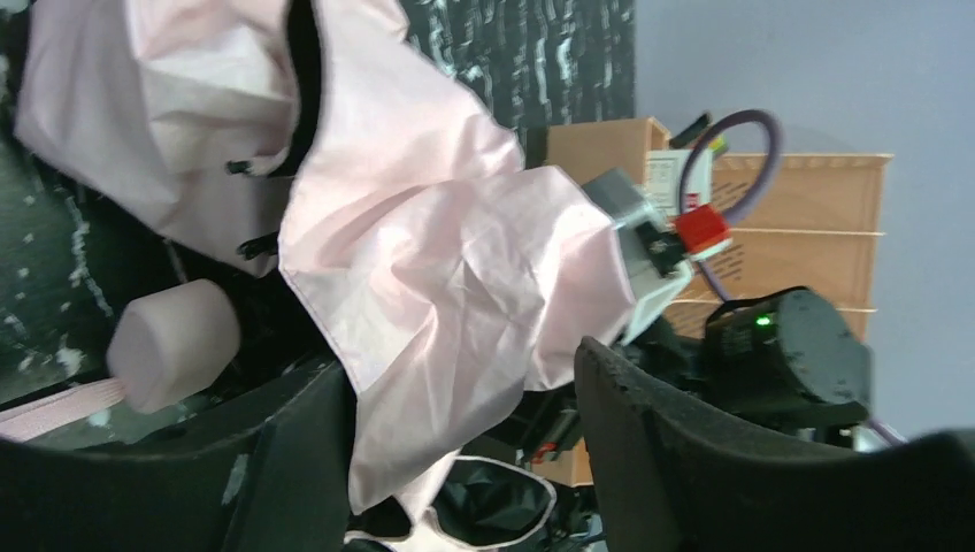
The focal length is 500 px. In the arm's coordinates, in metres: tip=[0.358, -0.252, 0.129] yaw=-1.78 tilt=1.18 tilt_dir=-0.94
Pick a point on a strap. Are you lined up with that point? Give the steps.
Strap: pixel (38, 416)
Going straight down, the gripper lands at: (246, 306)
Gap right in the picture ~ -0.072 m
Gap up in the picture ~ -0.022 m
Picture right, in the arm's axes = (cos(yaw), sin(yaw)) = (cos(-1.78), sin(-1.78)) = (-0.208, -0.978)
Picture up, in the arm's axes = (-sin(yaw), cos(yaw)) = (0.978, -0.208)
Move = gap right * picture right + gap up * picture up = -0.072 * (-0.208, -0.978) + (-0.022) * (0.978, -0.208) = (-0.007, 0.075) m
Target = tip + move = (0.358, -0.252) + (-0.007, 0.075) = (0.351, -0.177) m
Length of the move = sqrt((-0.007)**2 + 0.075**2) = 0.075 m
Lined up (within 0.02 m)? 0.075 >= 0.02, so no
